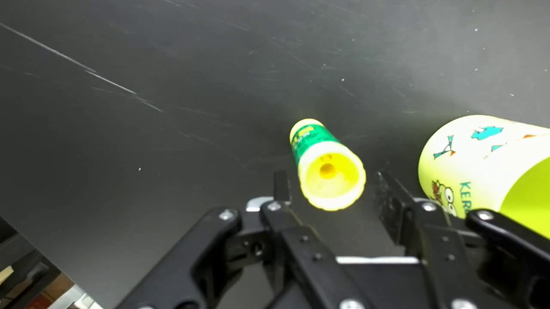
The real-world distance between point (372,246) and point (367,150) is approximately 9.2 centimetres.
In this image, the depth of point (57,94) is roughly 24.8 centimetres.
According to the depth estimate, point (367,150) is 26.3 centimetres from the camera.
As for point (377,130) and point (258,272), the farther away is point (258,272).
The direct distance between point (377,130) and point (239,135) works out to 11.2 centimetres.
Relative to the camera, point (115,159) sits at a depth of 26.3 centimetres.
